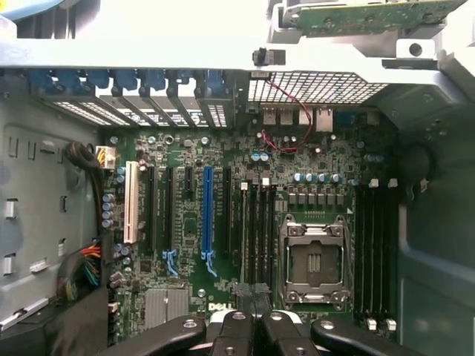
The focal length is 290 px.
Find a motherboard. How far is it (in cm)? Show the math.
Location: (211, 211)
Opposite edges: (114, 235), (358, 211)
Size in the image = √((358 - 114)² + (235 - 211)²) = 245 px
Physical size ≈ 26.8 cm
Distance = focal length · physical size / size in the image = 290 · 26.8 / 245 = 31.7 cm
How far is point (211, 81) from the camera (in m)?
0.202
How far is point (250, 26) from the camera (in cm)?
33.7
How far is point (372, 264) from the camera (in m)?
0.316
